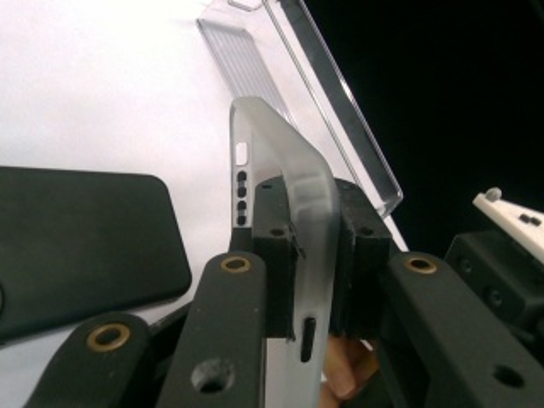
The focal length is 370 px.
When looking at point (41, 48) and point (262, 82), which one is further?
point (262, 82)

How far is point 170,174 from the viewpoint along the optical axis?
255 mm

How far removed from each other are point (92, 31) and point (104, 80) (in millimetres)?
41

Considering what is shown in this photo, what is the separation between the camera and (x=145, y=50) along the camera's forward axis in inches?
11.29

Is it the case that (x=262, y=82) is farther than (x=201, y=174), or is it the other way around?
(x=262, y=82)

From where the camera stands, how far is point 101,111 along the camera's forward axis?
9.15 inches

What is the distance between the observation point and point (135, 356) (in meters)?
0.054

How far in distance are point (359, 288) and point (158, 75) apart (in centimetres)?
26.5

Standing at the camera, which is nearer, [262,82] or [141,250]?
[141,250]

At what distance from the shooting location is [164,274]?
0.684 ft

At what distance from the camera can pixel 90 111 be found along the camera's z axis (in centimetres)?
22.7

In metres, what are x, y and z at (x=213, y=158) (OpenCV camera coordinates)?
(-0.047, -0.036, 0.296)

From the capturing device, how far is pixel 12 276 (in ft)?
0.498

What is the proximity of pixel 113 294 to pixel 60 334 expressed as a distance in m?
0.028

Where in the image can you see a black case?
(34, 230)

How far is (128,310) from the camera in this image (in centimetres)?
19.2

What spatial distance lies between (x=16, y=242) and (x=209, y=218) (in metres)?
0.127

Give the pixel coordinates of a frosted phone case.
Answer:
(289, 179)

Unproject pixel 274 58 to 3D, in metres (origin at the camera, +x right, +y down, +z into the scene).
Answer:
(0.003, -0.179, 0.453)
